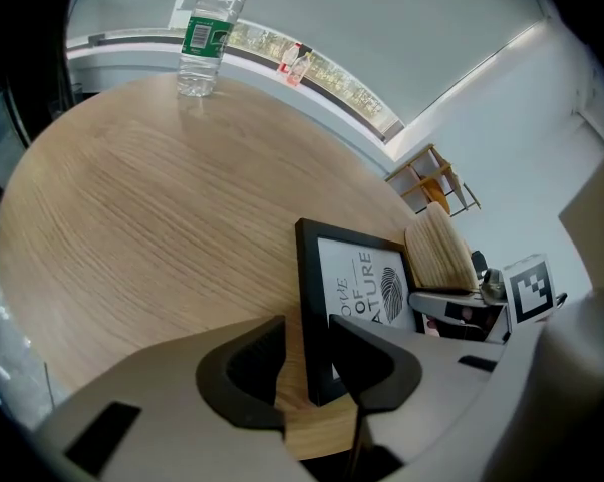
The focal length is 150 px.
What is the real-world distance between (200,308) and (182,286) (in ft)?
0.061

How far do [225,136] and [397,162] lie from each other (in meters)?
1.374

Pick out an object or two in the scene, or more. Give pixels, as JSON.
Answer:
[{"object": "water bottle", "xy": [206, 44]}]

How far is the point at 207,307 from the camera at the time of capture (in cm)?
8.5

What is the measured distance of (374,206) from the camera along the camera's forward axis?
25.2 centimetres

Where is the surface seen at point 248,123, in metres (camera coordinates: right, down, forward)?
(-0.078, -0.167, 0.179)

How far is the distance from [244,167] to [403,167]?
4.620ft

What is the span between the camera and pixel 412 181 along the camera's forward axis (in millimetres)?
1185

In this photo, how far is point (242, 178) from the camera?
0.452 ft

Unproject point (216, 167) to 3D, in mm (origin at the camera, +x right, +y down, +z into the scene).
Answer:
(-83, -71, 128)

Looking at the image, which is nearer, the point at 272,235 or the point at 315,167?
the point at 272,235

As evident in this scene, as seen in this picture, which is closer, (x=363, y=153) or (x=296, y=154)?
(x=296, y=154)

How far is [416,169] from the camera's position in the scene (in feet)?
3.559

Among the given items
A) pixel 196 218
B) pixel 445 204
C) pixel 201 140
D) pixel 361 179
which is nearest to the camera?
pixel 196 218

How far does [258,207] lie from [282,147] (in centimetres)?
11.4

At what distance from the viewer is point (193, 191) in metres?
0.109

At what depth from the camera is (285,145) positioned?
19.6 centimetres

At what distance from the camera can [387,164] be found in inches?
42.58
